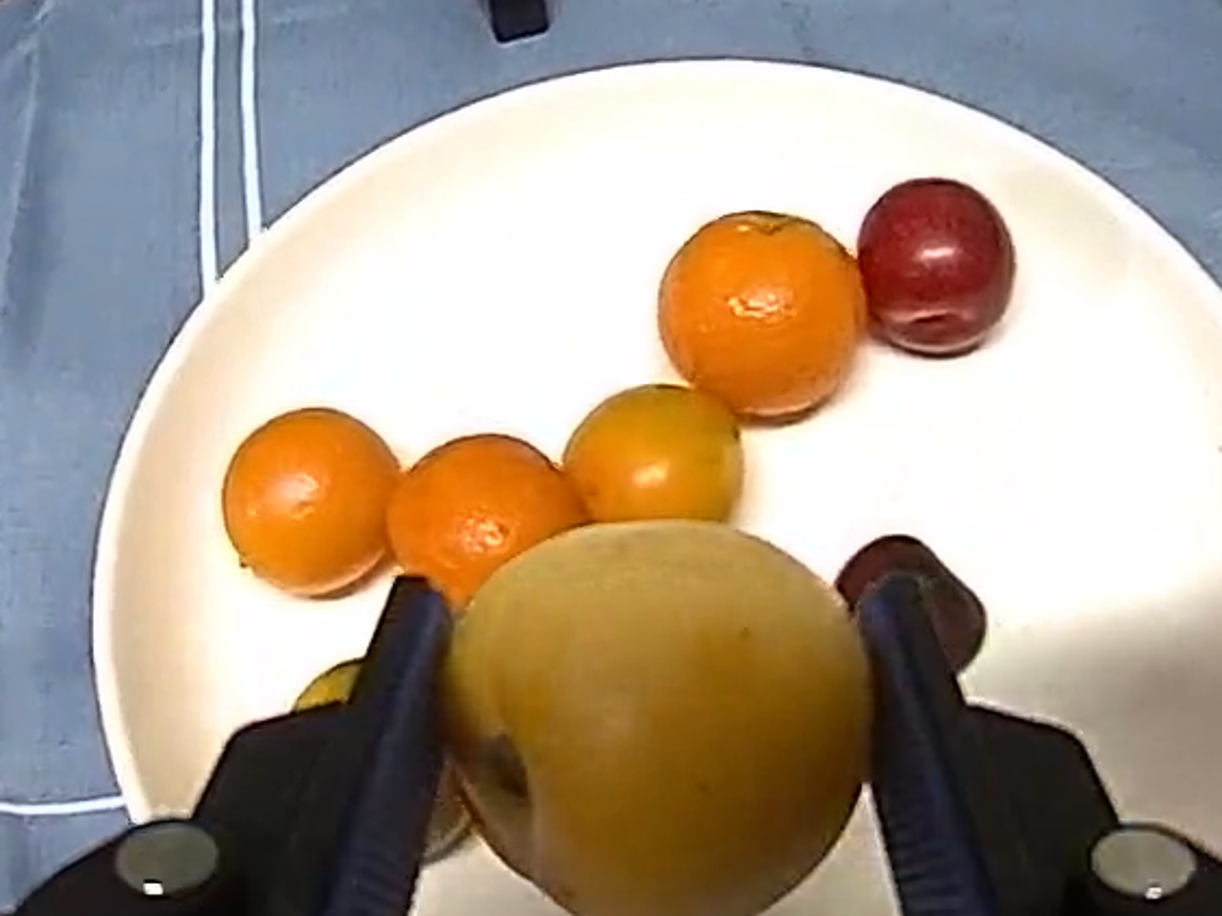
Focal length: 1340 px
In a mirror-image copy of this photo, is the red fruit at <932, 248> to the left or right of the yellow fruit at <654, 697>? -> left
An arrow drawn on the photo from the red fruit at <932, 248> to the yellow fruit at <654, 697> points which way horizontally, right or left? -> left
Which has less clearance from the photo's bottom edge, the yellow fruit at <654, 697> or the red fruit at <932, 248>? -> the yellow fruit
